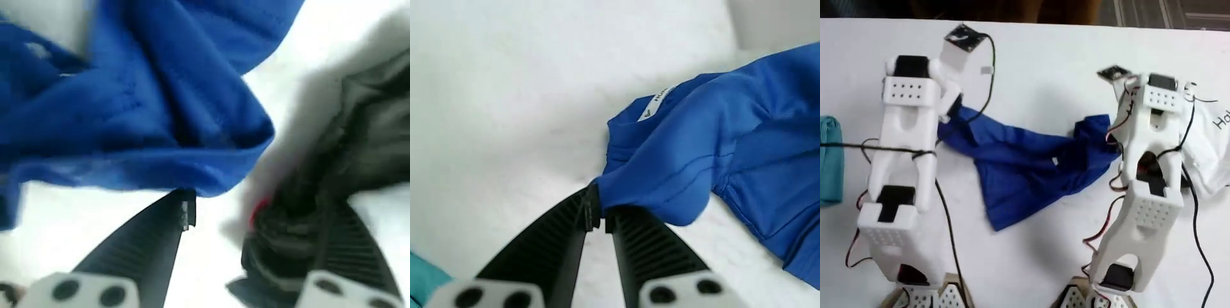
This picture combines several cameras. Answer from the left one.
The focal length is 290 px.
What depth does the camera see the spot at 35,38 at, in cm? 13.5 centimeters
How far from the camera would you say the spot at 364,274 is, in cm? 8.0 centimeters
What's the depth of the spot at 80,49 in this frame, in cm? 13.5 centimeters
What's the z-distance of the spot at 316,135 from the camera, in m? 0.148 meters
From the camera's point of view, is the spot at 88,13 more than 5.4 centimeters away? Yes
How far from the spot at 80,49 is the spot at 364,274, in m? 0.143 meters
